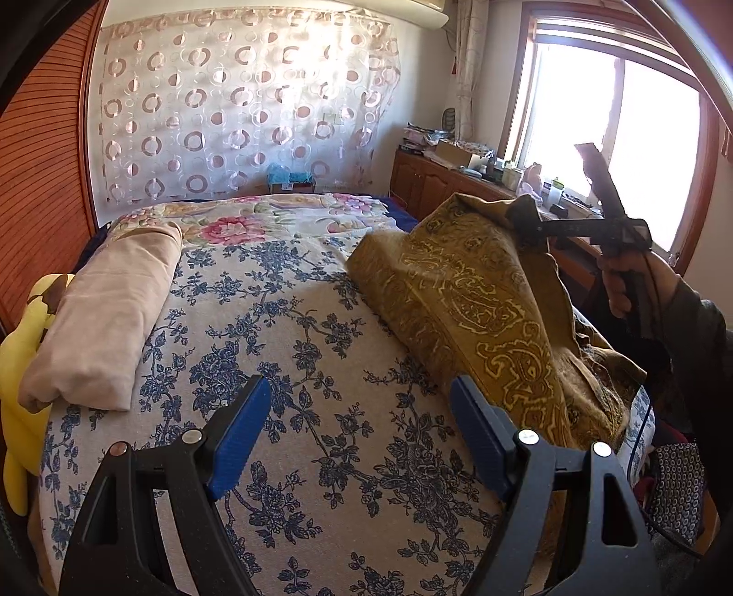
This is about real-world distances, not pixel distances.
If I drew a straight line from point (342, 87) to point (141, 190), how long would it be? Round it. Tell me briefly.
roughly 157 centimetres
what depth is point (216, 366) at
Round it. Answer in a sentence.
The depth is 20 centimetres.
how far away is point (271, 156) from the camera in this shot
Round it. Answer in a sentence.
Point (271, 156) sits about 171 centimetres away.
